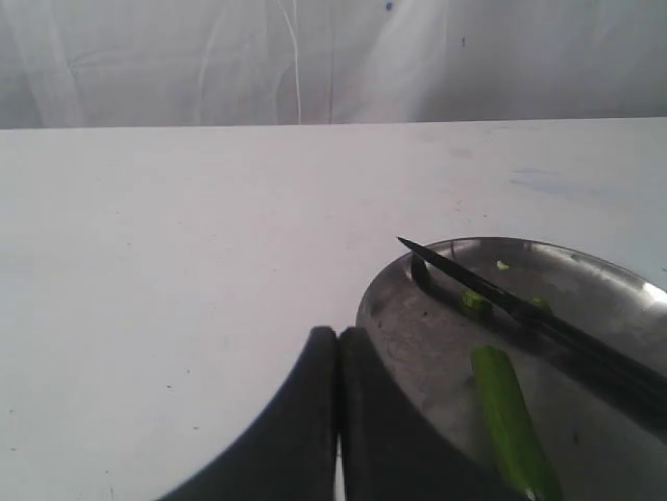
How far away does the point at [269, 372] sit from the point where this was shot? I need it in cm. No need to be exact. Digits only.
32
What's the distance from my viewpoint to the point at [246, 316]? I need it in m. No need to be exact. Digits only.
0.37
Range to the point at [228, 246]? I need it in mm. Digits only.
448
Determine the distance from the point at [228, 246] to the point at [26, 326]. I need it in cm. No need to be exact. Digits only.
16
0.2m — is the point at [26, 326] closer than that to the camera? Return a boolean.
False
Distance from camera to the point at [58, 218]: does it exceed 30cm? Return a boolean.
True
